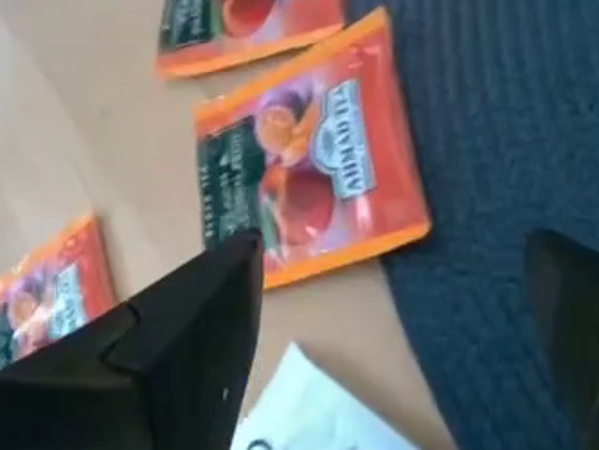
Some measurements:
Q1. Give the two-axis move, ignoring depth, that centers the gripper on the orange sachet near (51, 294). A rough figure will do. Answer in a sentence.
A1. You'd go 12 cm left and 6 cm down.

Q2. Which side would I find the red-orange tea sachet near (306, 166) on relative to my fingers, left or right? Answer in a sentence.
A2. For the red-orange tea sachet near (306, 166), it's left.

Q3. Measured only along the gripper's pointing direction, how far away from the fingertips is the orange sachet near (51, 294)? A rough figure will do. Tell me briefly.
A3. The orange sachet near (51, 294): 8 cm.

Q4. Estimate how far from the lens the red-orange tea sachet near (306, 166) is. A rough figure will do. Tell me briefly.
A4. 16 cm from the camera.

